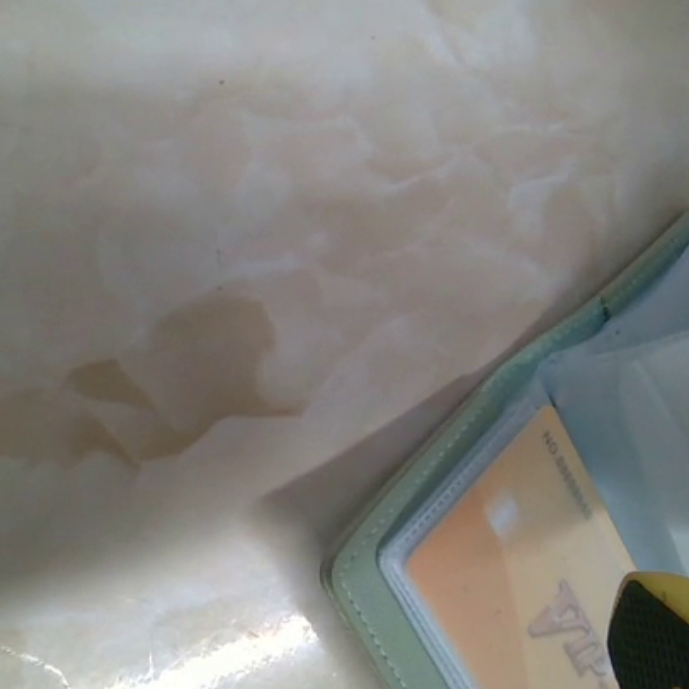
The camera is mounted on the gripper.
**Question:** I want to know how far the orange card @ [518, 582] is from the camera. No need to be exact.
**Answer:** 15 cm

**Question:** The gripper must shift which way to line up with the orange card @ [518, 582], left or right?
**Answer:** right

**Question:** From the tips of the fingers, how far forward along the approach axis is the card holder @ [424, 599]? No need to be exact.
**Answer:** 3 cm

